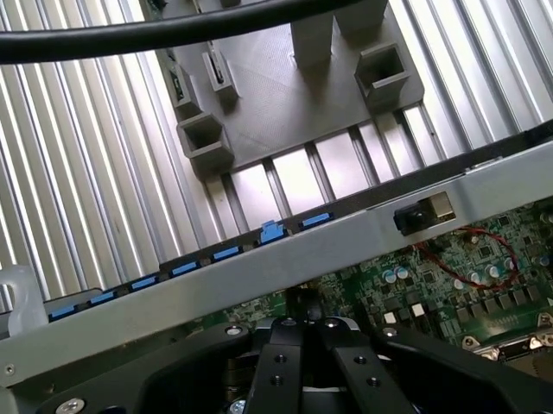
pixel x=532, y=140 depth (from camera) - 251 mm.
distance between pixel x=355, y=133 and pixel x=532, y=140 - 130 mm.
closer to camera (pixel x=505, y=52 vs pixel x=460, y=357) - Pixel x=460, y=357.
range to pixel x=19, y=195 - 328 mm.
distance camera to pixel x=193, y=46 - 305 mm.
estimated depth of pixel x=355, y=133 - 292 mm.
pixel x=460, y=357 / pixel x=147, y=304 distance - 103 mm.
